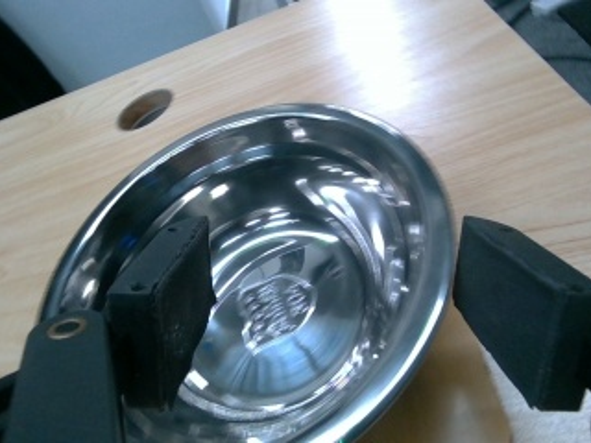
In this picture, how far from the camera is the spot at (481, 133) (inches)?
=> 7.4 inches
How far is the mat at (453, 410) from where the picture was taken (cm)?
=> 12.3 centimetres
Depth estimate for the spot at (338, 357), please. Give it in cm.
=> 12.6 centimetres
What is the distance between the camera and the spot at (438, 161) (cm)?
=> 18.6 centimetres
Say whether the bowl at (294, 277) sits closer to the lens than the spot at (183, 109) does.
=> yes
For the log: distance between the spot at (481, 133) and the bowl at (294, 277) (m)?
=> 0.111 metres
